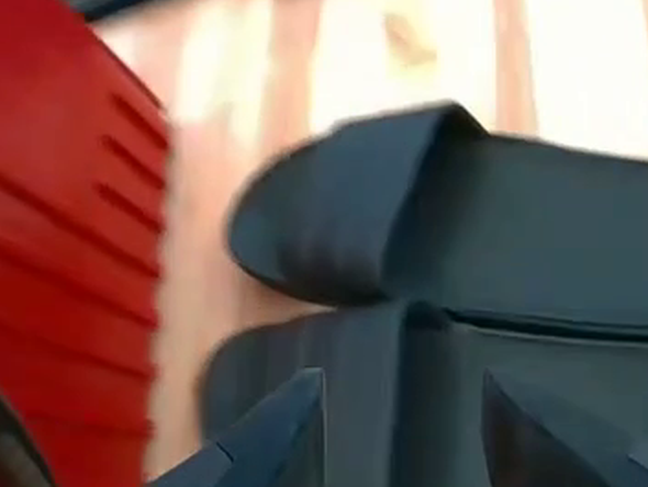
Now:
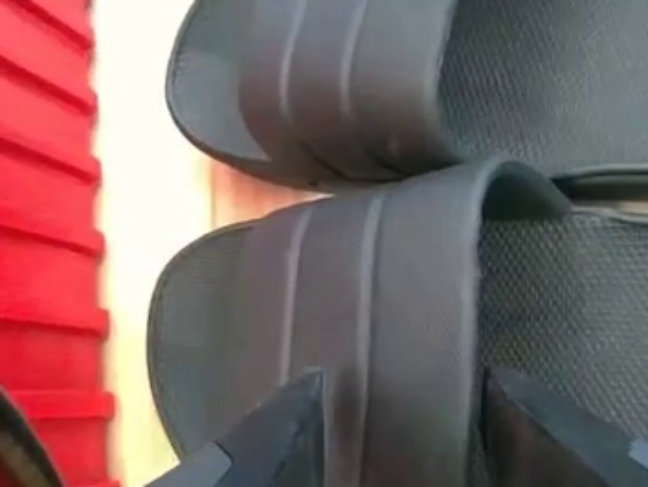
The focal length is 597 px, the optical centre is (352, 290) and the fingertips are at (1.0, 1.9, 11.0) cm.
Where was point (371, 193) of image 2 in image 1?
[344, 311]
